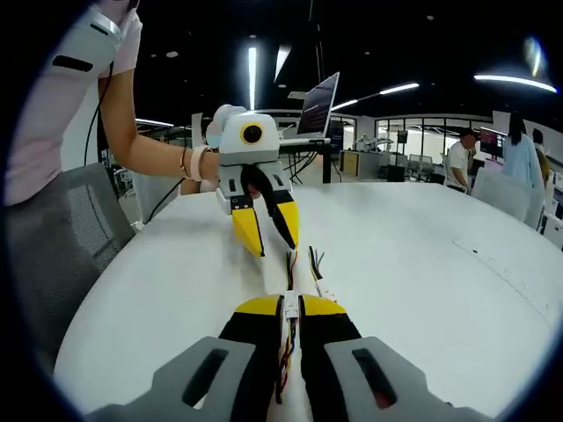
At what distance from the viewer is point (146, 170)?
0.28 m

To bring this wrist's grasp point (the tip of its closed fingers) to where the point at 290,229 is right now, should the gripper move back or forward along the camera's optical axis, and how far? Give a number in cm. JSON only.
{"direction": "forward", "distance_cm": 4.6}

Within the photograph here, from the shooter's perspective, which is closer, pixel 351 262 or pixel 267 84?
pixel 351 262

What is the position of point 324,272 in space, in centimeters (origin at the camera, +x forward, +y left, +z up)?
(20.4, -4.1, -6.6)

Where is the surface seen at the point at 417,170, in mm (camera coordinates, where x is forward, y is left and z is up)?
(4376, -3761, 1276)

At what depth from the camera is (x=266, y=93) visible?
477.4 centimetres

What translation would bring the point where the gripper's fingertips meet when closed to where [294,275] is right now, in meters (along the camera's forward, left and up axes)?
(0.072, 0.005, -0.012)

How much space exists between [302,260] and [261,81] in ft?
17.14

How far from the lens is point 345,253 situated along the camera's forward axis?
0.777 feet

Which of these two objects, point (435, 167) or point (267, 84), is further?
point (267, 84)

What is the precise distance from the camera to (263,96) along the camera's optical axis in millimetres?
4950

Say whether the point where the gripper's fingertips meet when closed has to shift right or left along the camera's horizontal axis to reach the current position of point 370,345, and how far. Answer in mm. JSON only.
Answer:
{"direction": "right", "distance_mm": 20}

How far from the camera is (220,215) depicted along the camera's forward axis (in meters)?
0.37

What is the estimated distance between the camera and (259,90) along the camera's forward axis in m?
4.50

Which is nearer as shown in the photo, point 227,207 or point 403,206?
point 227,207

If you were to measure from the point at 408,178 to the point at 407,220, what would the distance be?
17.461ft

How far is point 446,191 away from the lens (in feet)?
2.01

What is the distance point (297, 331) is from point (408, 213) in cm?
37.7

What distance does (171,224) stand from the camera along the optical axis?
1.066 feet

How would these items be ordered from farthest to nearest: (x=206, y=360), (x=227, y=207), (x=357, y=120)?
(x=357, y=120), (x=227, y=207), (x=206, y=360)

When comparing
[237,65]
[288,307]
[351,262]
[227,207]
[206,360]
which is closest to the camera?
[206,360]

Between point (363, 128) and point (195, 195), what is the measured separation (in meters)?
6.70

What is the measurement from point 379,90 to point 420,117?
1.91 meters

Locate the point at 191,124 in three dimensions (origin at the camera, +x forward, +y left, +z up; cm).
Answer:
(532.6, 338.9, 316.5)

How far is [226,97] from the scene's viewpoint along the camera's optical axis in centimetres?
462.1

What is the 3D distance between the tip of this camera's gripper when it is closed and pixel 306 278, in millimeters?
69

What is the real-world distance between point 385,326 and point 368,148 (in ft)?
19.33
